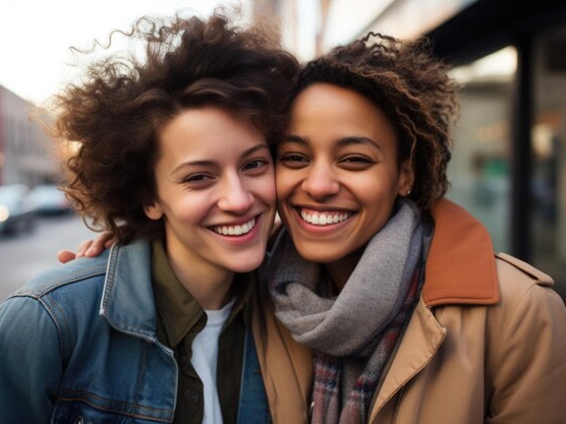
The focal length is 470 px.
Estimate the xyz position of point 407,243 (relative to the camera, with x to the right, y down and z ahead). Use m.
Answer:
(0.49, 0.12, 1.84)

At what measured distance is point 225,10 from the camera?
2.14m

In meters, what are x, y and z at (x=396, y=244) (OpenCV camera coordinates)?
(0.44, 0.13, 1.82)

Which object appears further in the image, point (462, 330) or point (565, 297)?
point (565, 297)

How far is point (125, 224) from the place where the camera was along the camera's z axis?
7.00 ft

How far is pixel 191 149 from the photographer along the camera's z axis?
1795 mm

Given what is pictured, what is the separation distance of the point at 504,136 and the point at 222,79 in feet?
16.1

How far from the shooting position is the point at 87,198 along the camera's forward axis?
2.13 metres

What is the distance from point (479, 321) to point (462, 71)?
481 cm

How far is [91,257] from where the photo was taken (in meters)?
1.95

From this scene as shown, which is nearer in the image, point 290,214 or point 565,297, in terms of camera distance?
point 290,214

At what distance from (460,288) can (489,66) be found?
4374 mm

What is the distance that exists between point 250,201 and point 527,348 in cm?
110

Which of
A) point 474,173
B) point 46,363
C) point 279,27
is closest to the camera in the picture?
point 46,363

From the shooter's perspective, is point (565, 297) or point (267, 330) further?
point (565, 297)

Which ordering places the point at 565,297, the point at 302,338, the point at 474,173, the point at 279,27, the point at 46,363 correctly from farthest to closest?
the point at 474,173, the point at 565,297, the point at 279,27, the point at 302,338, the point at 46,363

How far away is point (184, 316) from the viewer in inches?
72.8

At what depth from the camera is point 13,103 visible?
3118 centimetres

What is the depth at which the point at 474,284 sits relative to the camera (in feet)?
5.38

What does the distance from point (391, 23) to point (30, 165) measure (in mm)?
36763

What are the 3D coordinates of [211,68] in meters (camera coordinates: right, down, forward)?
(-0.29, -0.57, 1.87)

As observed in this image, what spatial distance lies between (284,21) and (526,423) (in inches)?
83.4

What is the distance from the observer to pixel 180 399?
1.75m
